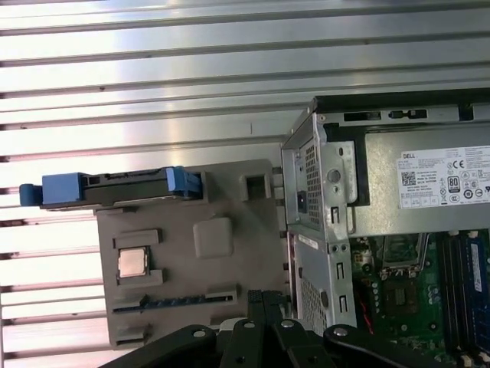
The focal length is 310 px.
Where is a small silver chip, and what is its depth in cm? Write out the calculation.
Location: (133, 258)
Edges: (131, 248), (134, 276)
Span in pixels = √((134 − 131)² + (276 − 248)²) = 28 px
Actual span ≈ 3.3 cm
Distance from the camera = focal length × actual span ÷ span in pixels = 310 × 3.3 ÷ 28 = 36.5 cm
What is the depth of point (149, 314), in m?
0.362
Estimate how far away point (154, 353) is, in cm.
9.5
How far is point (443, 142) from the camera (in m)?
0.225
